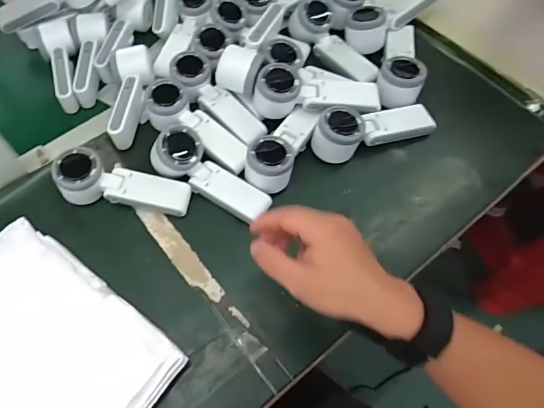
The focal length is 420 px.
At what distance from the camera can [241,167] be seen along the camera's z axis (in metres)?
0.534

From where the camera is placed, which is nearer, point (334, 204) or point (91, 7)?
point (334, 204)

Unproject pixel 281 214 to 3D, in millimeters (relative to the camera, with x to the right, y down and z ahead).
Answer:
(7, 9, 381)

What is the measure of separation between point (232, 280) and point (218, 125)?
0.667 feet

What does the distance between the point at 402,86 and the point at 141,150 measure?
36.7 centimetres

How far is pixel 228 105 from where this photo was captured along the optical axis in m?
0.572

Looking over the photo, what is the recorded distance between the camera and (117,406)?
0.390 meters

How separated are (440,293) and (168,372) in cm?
109.9

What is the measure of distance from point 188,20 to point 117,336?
1.601 ft

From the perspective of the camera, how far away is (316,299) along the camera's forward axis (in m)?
0.362

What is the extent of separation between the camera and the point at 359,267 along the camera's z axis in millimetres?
362

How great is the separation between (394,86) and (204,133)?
0.266 m

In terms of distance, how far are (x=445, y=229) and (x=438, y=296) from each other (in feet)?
2.978

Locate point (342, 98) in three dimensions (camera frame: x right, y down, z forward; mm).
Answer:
(91, -139, 557)

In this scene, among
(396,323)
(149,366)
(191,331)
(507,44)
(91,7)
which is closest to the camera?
(396,323)

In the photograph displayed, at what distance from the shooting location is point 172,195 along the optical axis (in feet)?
1.676

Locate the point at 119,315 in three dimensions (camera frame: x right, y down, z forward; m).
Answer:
(-0.161, 0.116, 0.428)

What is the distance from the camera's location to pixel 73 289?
1.412 feet

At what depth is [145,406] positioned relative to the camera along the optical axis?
0.400 m

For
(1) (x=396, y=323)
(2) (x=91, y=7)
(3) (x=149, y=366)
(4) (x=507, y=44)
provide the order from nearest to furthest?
(1) (x=396, y=323)
(3) (x=149, y=366)
(2) (x=91, y=7)
(4) (x=507, y=44)

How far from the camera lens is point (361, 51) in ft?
2.108

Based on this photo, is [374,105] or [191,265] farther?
[374,105]

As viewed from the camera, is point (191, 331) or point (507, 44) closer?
point (191, 331)
